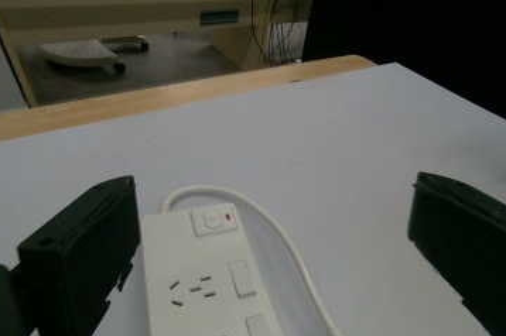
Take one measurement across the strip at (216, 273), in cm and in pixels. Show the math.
Real size ≈ 8.3 cm
Edge pixels: (146, 279), (257, 270)
Apparent size = √((257 - 146)² + (279 - 270)²) = 111 px
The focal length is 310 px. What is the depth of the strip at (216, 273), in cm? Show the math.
Distance from the camera = focal length × real size / apparent size = 310 × 8.3 / 111 = 23.2 cm
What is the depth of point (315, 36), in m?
1.57
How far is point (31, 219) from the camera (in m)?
0.27
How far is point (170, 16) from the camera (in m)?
1.38
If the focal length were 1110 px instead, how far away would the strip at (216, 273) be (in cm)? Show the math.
Distance from the camera = focal length × real size / apparent size = 1110 × 8.3 / 111 = 83.0 cm
